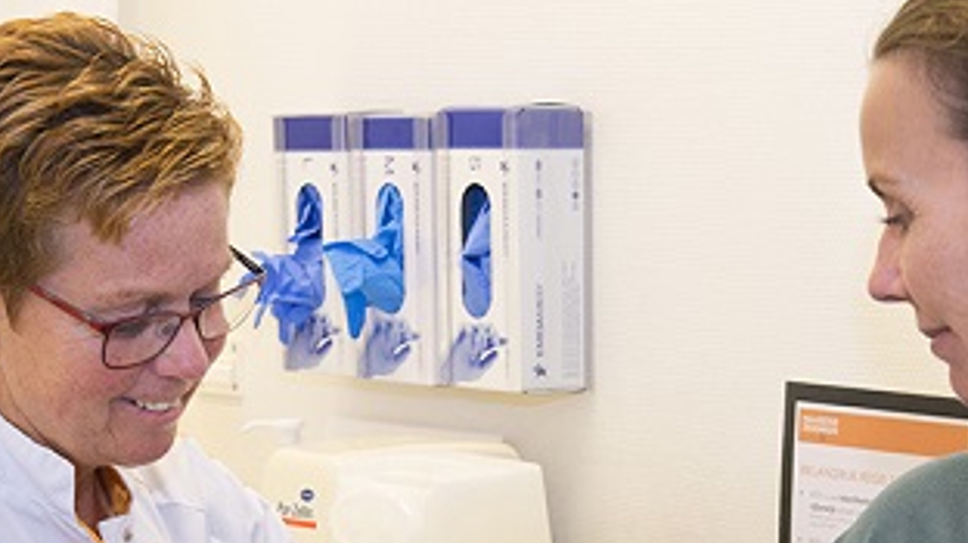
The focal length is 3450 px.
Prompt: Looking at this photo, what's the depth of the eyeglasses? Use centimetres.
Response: About 186 cm.

